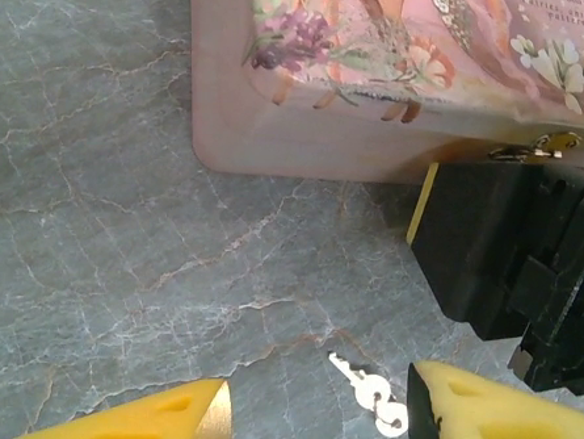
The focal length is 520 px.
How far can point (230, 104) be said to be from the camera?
166 mm

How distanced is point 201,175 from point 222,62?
0.056m

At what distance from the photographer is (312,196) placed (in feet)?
0.757

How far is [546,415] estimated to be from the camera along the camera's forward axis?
0.231 feet

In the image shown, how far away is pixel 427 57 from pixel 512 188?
49mm

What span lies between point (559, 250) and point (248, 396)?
123 millimetres

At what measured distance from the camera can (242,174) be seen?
0.721 ft

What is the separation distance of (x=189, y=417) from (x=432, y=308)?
185mm

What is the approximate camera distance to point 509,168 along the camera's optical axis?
0.156 m

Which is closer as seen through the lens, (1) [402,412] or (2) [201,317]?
(2) [201,317]

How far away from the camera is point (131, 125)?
206 millimetres

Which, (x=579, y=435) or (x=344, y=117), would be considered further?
(x=344, y=117)

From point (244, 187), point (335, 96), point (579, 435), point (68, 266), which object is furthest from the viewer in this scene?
point (244, 187)

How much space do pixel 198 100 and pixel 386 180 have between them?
0.093 metres

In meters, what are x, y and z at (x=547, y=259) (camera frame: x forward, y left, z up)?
(0.149, -0.075, -0.012)

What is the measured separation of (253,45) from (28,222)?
0.347ft

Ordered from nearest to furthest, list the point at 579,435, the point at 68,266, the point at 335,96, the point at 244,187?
the point at 579,435 → the point at 335,96 → the point at 68,266 → the point at 244,187

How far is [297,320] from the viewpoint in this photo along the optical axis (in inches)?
8.44

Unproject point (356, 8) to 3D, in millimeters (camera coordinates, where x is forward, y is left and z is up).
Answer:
(152, -19, 64)

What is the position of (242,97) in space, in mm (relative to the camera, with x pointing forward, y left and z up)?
(155, 15, 37)

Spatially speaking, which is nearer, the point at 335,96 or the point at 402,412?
the point at 335,96

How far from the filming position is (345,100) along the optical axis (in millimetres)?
149

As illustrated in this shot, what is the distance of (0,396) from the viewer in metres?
0.170
